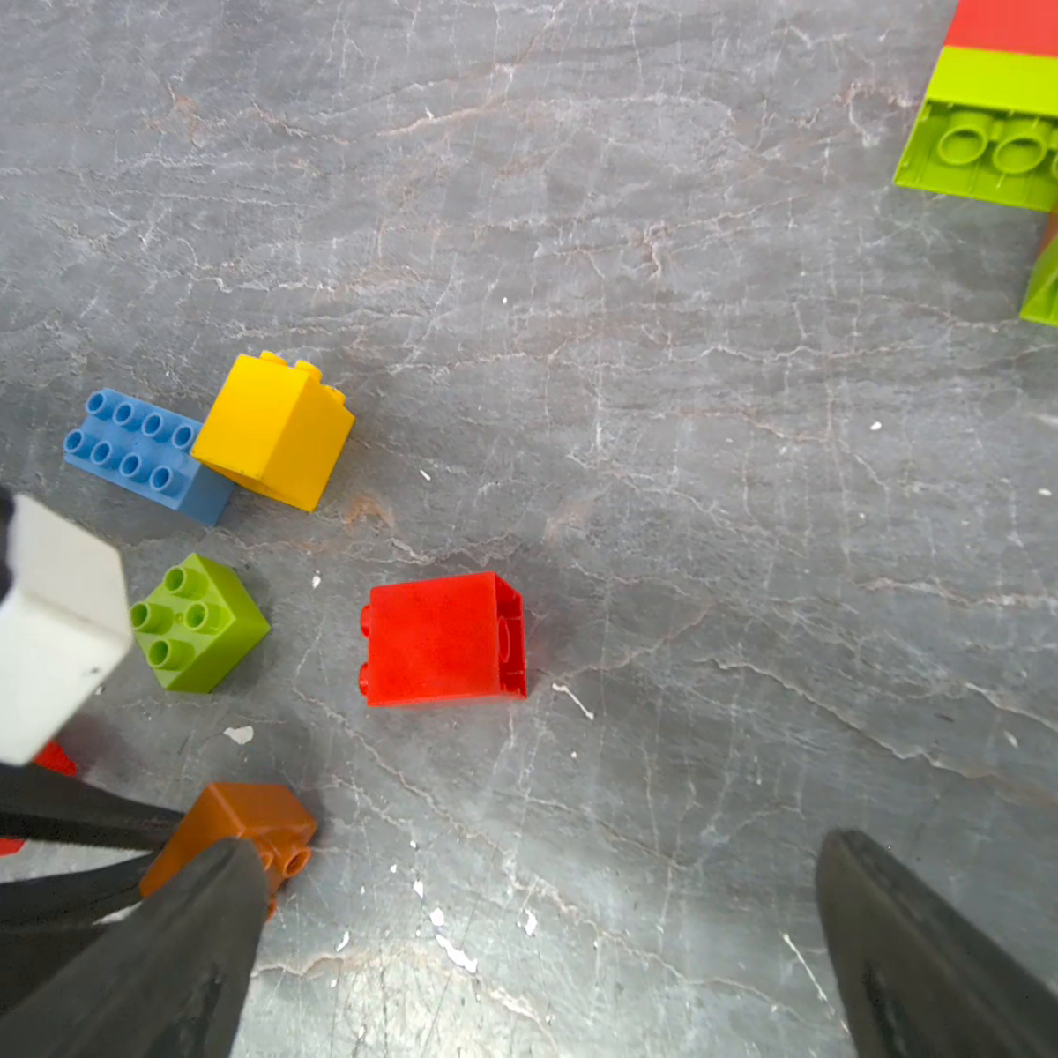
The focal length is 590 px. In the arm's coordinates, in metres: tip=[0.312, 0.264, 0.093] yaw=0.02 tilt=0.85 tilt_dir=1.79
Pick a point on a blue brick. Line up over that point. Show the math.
Blue brick: pixel (130, 443)
Where the gripper would land: (605, 821)
Offset right in the picture ~ -0.177 m
Offset up in the picture ~ 0.122 m
Picture right, in the arm's axes = (cos(yaw), sin(yaw)) = (cos(0.02), sin(0.02)) = (1.000, 0.020)
Picture up, in the arm's axes = (-sin(yaw), cos(yaw)) = (-0.020, 1.000)
Move = offset right * picture right + offset up * picture up = -0.177 * (1.000, 0.020) + 0.122 * (-0.020, 1.000) = (-0.179, 0.118) m
New position = tip + move = (0.312, 0.264) + (-0.179, 0.118) = (0.133, 0.382) m
Distance to move = sqrt((-0.179)**2 + 0.118**2) = 0.214 m
Lined up to begin with (within 0.02 m)? 0.214 >= 0.02, so no
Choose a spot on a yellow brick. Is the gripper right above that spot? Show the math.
Yellow brick: pixel (277, 428)
Where the gripper would land: (605, 821)
Offset right in the picture ~ -0.102 m
Offset up in the picture ~ 0.112 m
Picture right, in the arm's axes = (cos(yaw), sin(yaw)) = (cos(0.02), sin(0.02)) = (1.000, 0.020)
Picture up, in the arm's axes = (-sin(yaw), cos(yaw)) = (-0.020, 1.000)
Move = offset right * picture right + offset up * picture up = -0.102 * (1.000, 0.020) + 0.112 * (-0.020, 1.000) = (-0.104, 0.110) m
New position = tip + move = (0.312, 0.264) + (-0.104, 0.110) = (0.208, 0.374) m
Distance to move = sqrt((-0.104)**2 + 0.110**2) = 0.151 m
Lined up (within 0.02 m)? 0.151 >= 0.02, so no
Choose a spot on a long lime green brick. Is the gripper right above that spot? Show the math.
Long lime green brick: pixel (1017, 115)
Where the gripper would land: (605, 821)
Offset right in the picture ~ 0.137 m
Offset up in the picture ~ 0.188 m
Picture right, in the arm's axes = (cos(yaw), sin(yaw)) = (cos(0.02), sin(0.02)) = (1.000, 0.020)
Picture up, in the arm's axes = (-sin(yaw), cos(yaw)) = (-0.020, 1.000)
Move = offset right * picture right + offset up * picture up = 0.137 * (1.000, 0.020) + 0.188 * (-0.020, 1.000) = (0.133, 0.191) m
New position = tip + move = (0.312, 0.264) + (0.133, 0.191) = (0.445, 0.455) m
Distance to move = sqrt(0.133**2 + 0.191**2) = 0.233 m
Lined up (within 0.02 m)? 0.233 >= 0.02, so no
